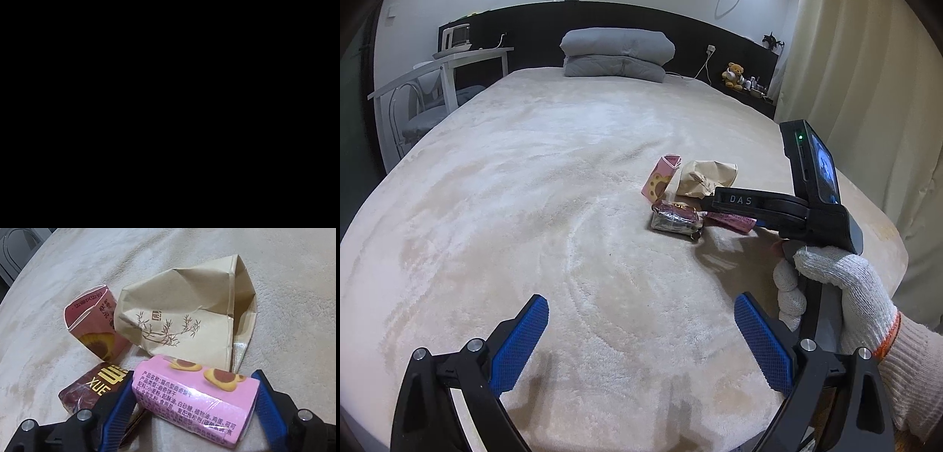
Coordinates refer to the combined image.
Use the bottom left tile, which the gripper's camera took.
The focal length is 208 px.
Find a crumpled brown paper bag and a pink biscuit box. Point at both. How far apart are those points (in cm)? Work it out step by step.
Crumpled brown paper bag: pixel (182, 318), depth ~ 13.1 cm
Pink biscuit box: pixel (195, 399), depth ~ 9.4 cm
Offset across the image ~ 4.0 cm
Depth offset = 13.1 - 9.4 = 3.7 cm
Straight-line distance = sqrt(offset across the image**2 + depth offset**2) = sqrt(4.0**2 + 3.7**2) = 5.4 cm
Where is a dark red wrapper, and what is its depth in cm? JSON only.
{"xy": [91, 389], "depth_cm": 12.8}
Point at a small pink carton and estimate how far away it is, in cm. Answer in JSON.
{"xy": [94, 329], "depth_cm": 13.8}
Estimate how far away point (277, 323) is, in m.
0.136
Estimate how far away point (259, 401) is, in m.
0.098
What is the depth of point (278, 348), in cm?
12.6
